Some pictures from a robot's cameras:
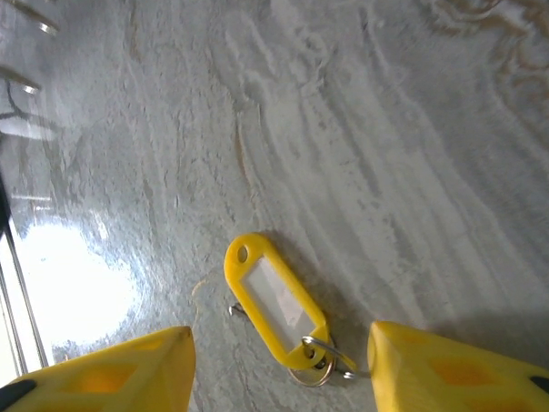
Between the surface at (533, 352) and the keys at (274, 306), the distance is 2.7 inches.
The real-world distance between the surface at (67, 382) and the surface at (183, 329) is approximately 1.1 inches.
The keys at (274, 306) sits 4.5 inches from the camera.
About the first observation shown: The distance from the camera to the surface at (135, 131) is 6.7 inches.
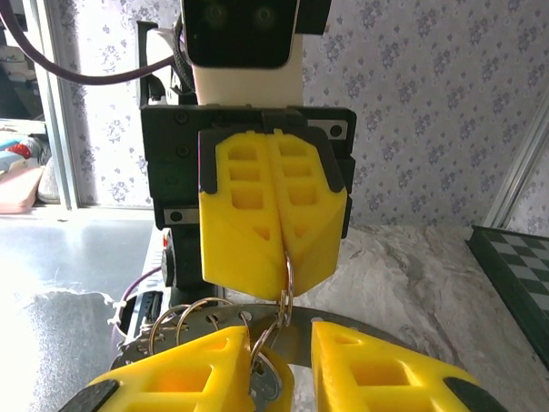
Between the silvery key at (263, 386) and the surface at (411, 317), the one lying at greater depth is the surface at (411, 317).
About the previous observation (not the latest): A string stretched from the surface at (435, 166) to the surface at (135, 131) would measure 5.4 inches.
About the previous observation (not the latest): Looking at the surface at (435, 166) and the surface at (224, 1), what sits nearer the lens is the surface at (435, 166).
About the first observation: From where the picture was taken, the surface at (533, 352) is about 3.0 inches away.
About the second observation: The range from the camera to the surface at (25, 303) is 19.2 inches.
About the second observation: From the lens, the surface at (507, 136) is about 32.4 inches away.
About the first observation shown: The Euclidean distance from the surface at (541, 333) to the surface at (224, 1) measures 5.8 inches.
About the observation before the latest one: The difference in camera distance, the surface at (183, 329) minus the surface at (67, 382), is 0.9 inches.
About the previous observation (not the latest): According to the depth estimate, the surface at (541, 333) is 2.9 inches from the camera.
